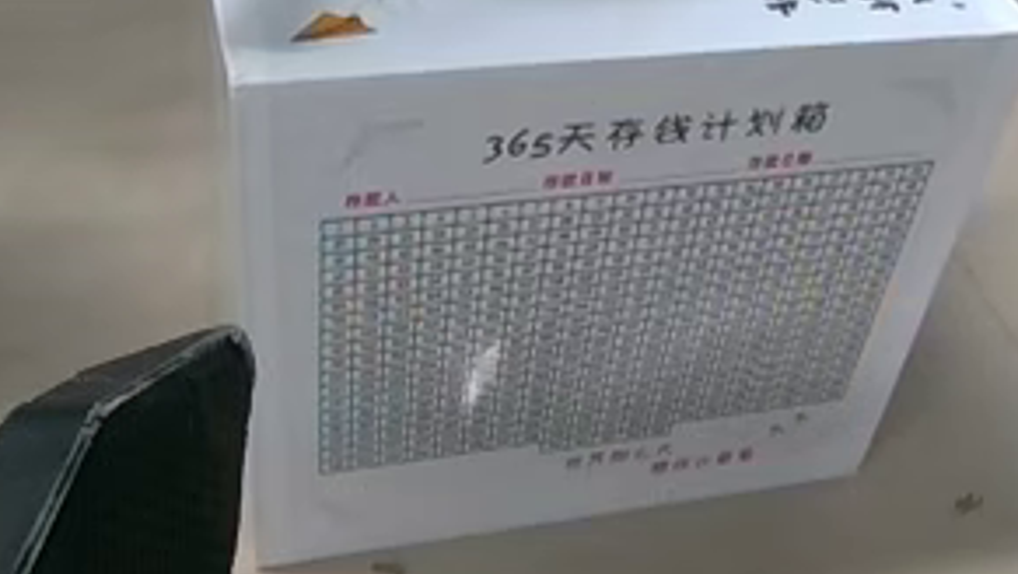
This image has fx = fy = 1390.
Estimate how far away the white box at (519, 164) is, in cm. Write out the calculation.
Real size ~ 16.0 cm
Edge pixels: (236, 185), (997, 131)
Size in pixels = sqrt((997 - 236)**2 + (185 - 131)**2) = 763 px
Distance = focal length * real size / size in pixels = 1390 * 16.0 / 763 = 29.1 cm
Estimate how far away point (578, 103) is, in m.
0.264
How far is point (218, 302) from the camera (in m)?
0.392
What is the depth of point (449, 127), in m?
0.260
